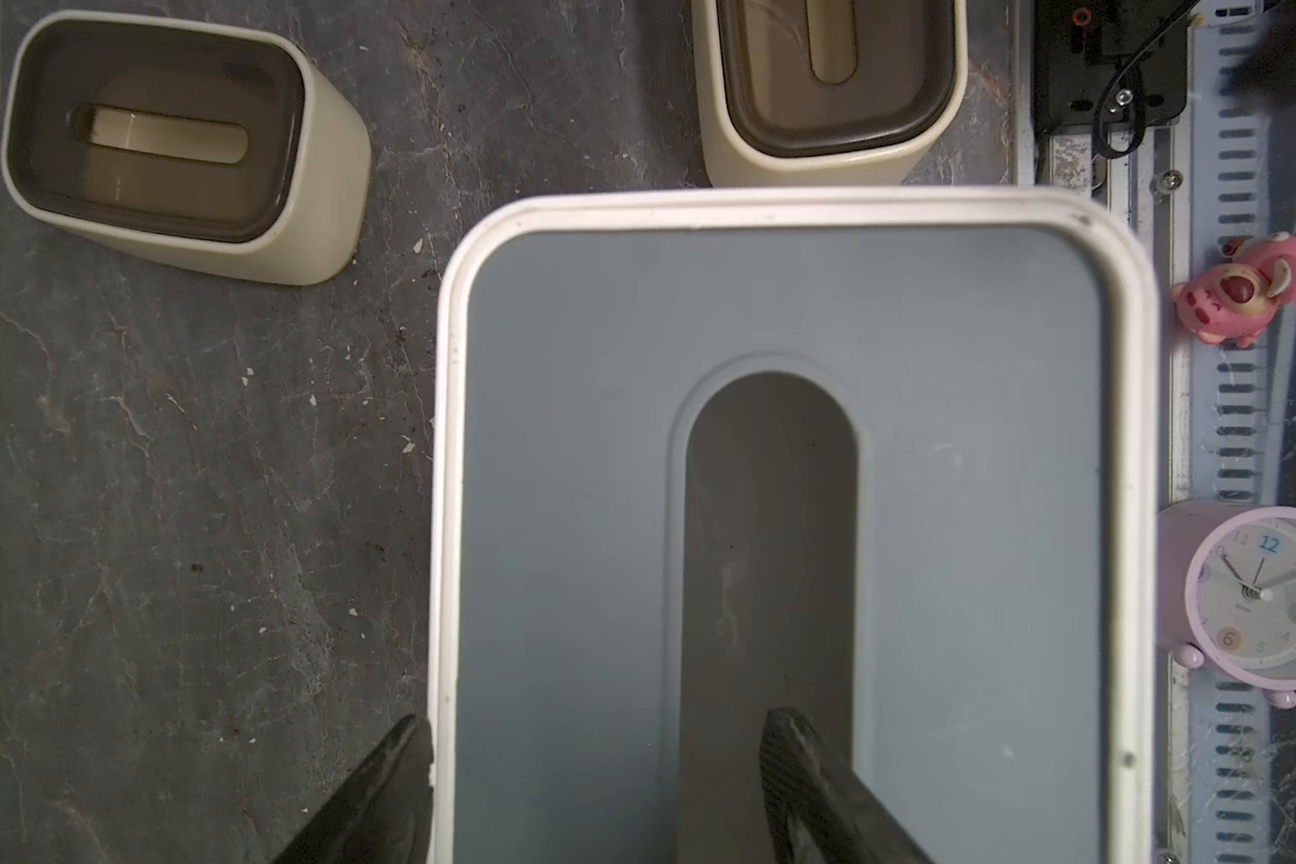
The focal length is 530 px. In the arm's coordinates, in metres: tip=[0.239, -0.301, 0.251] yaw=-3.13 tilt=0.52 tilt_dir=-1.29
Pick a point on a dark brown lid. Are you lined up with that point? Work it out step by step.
Dark brown lid: at (838, 70)
Spot straight below the gripper: (599, 746)
Gap right in the picture ≈ 0.095 m
Gap up in the picture ≈ 0.232 m
Picture right, in the arm's axes = (cos(yaw), sin(yaw)) = (cos(-3.13), sin(-3.13)) = (-1.000, -0.012)
Picture up, in the arm's axes = (-sin(yaw), cos(yaw)) = (0.012, -1.000)
Move = gap right * picture right + gap up * picture up = 0.095 * (-1.000, -0.012) + 0.232 * (0.012, -1.000) = (-0.092, -0.233) m
Goal = tip + move = (0.239, -0.301) + (-0.092, -0.233) = (0.147, -0.534) m
Distance to move = sqrt((-0.092)^2 + (-0.233)^2) = 0.251 m
Lined up (within 0.02 m)? 0.251 >= 0.02, so no
